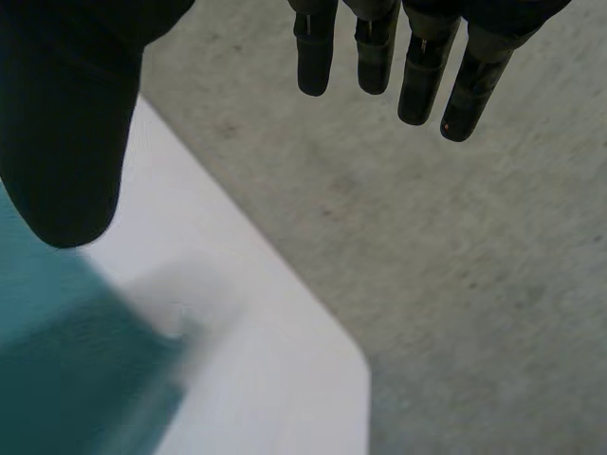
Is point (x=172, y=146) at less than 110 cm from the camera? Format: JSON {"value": true}
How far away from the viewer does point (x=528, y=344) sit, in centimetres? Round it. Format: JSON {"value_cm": 58}
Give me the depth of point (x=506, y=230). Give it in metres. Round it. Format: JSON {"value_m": 0.54}
